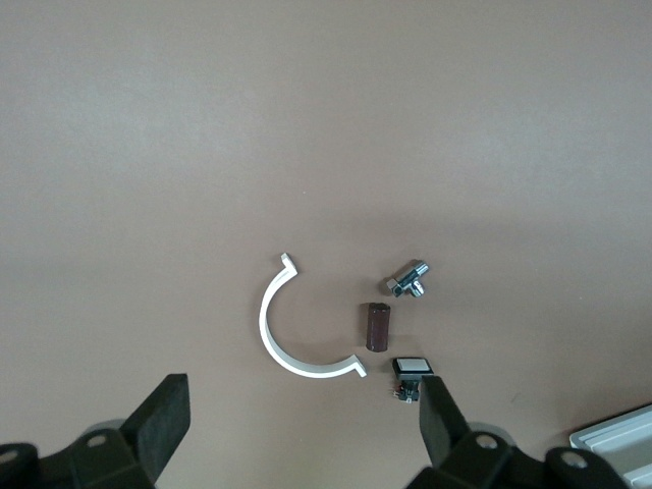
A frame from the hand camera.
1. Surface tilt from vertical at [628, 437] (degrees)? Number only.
86
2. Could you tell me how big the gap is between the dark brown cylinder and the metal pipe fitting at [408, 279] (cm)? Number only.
2
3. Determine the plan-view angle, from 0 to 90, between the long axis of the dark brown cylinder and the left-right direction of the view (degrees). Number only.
90
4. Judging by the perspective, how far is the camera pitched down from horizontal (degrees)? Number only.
78
